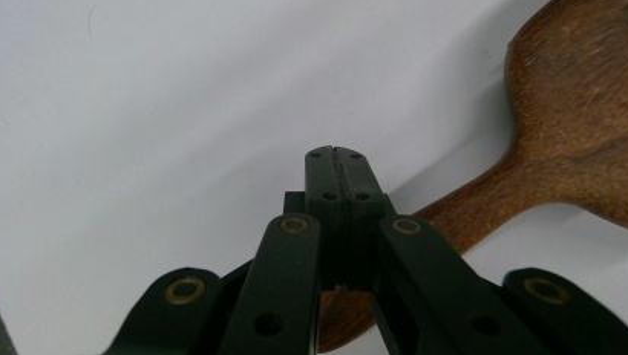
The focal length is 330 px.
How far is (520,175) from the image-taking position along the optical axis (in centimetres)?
10.2

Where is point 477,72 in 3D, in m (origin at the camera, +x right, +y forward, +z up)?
(0.066, 0.134, 0.042)

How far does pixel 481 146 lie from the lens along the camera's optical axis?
134 mm

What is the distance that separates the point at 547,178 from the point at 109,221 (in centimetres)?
17.3

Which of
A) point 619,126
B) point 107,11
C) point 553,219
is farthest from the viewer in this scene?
point 107,11

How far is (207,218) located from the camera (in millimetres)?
146

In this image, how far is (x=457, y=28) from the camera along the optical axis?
0.135 m

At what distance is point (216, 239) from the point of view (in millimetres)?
145

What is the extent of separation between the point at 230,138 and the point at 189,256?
0.181 feet

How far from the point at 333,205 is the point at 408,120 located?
0.075 m

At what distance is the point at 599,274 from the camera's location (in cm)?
12.8

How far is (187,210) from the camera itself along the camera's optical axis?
5.78 inches

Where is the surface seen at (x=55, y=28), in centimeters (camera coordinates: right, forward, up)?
(-12.3, 15.5, 7.1)

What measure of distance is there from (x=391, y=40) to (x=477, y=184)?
0.228ft

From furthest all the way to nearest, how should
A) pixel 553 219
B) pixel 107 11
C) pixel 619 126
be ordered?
1. pixel 107 11
2. pixel 553 219
3. pixel 619 126

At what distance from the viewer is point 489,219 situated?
10.6cm

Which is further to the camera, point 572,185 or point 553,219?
point 553,219

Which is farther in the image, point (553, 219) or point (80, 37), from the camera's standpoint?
point (80, 37)

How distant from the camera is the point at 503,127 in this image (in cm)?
13.3

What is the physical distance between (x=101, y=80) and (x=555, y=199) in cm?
18.7

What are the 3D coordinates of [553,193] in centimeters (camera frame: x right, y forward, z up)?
(7.3, 10.1, -0.5)

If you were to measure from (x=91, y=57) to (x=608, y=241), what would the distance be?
0.765ft

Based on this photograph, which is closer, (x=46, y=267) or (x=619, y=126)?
(x=619, y=126)
